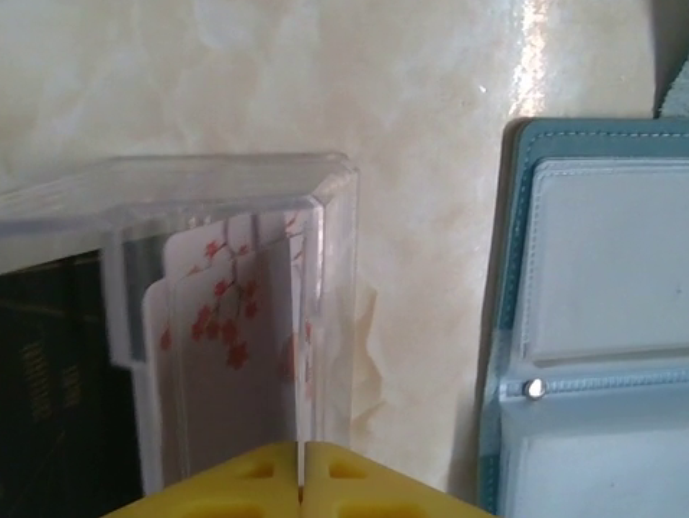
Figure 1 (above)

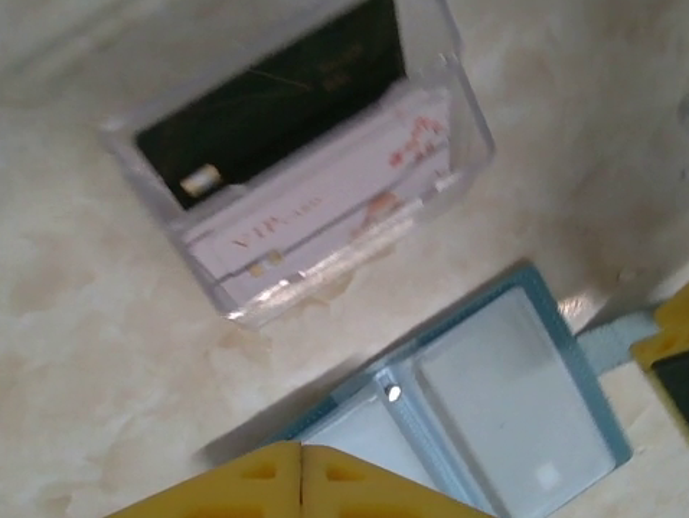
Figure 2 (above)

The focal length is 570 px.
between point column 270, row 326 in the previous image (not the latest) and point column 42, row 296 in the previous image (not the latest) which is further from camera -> point column 270, row 326 in the previous image (not the latest)
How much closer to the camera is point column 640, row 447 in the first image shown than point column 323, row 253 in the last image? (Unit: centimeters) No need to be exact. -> 3 cm
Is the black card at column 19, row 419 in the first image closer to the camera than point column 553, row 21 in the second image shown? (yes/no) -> yes
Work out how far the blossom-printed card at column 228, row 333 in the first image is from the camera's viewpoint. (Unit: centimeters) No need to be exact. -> 11 cm
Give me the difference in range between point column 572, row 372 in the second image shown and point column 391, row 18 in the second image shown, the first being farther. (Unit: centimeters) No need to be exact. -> 8 cm
